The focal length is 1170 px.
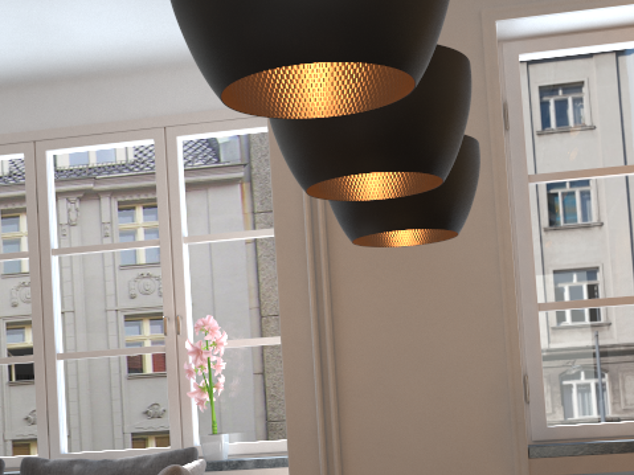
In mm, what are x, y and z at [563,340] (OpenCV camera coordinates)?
(11379, 4787, 54110)

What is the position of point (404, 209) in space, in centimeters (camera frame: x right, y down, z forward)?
(21, -7, 287)

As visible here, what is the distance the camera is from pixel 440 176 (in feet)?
7.50

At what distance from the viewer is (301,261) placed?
15.5 ft

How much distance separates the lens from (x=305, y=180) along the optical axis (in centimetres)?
229

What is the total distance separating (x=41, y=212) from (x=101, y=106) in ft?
2.01

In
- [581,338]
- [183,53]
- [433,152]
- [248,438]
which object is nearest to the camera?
[433,152]

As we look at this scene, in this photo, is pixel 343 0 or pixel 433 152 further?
pixel 433 152

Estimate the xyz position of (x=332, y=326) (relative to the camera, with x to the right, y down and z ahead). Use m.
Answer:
(0.06, 0.35, 4.66)

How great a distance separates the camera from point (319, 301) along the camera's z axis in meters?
4.68

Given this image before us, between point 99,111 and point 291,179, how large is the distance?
1.61 m

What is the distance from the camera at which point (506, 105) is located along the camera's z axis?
491cm

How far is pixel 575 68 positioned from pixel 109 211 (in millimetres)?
24929

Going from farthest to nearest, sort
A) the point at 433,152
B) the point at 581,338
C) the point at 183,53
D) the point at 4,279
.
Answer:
the point at 4,279 → the point at 581,338 → the point at 183,53 → the point at 433,152

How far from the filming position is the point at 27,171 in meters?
5.98

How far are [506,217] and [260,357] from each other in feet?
182

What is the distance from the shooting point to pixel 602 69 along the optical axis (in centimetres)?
5545

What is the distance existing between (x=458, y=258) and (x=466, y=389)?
1.69 feet

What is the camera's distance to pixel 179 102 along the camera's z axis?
591cm

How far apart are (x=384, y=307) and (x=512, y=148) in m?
0.87

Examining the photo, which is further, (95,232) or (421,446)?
(95,232)

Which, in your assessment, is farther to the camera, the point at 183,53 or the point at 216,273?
the point at 216,273

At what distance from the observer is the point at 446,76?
2.22 meters
